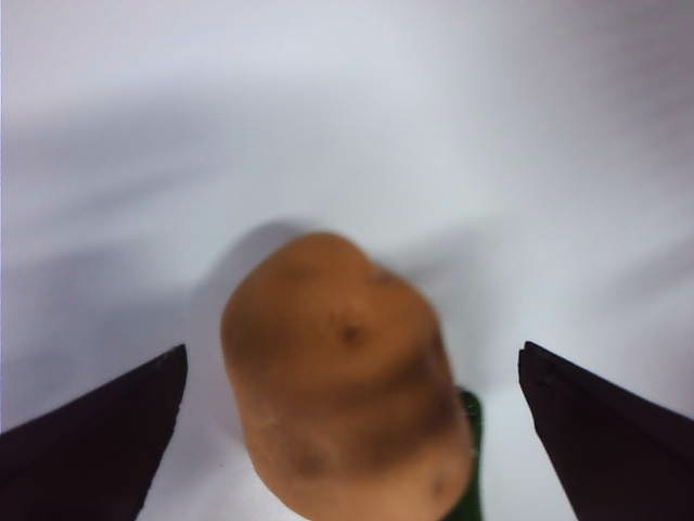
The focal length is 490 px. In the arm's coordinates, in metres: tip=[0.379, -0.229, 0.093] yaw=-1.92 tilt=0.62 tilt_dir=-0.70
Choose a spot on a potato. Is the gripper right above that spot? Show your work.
Potato: at (342, 381)
Where the gripper would land: (351, 379)
Gap right in the image ≈ -0.003 m
Gap up in the image ≈ 0.000 m
Image right, in the arm's axes = (cos(yaw), sin(yaw)) = (cos(-1.92), sin(-1.92)) = (-0.342, -0.940)
Image up, in the arm's axes = (-sin(yaw), cos(yaw)) = (0.940, -0.342)
Move = gap right * image right + gap up * image up = -0.003 * (-0.342, -0.940) + 0.000 * (0.940, -0.342) = (0.001, 0.003) m
New position = tip + move = (0.379, -0.229) + (0.001, 0.003) = (0.380, -0.226) m
Length of the move = sqrt(0.001^2 + 0.003^2) = 0.003 m
Lined up (within 0.02 m)? 0.003 < 0.02, so yes
